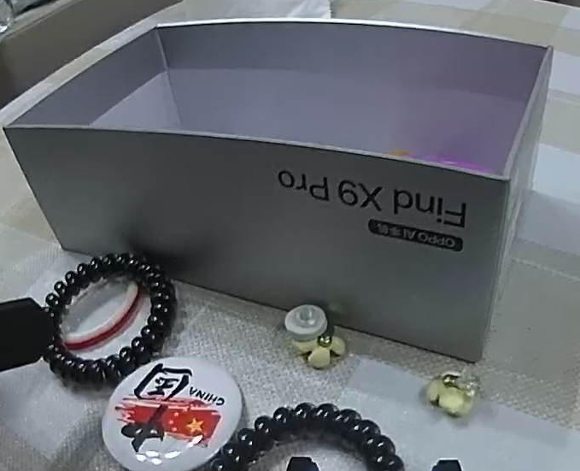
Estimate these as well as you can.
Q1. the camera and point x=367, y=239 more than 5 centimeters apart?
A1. yes

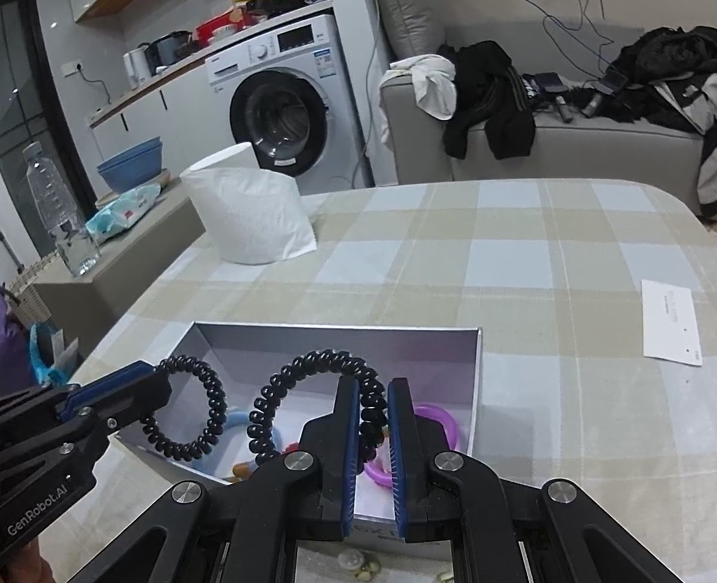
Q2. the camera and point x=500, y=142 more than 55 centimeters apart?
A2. yes

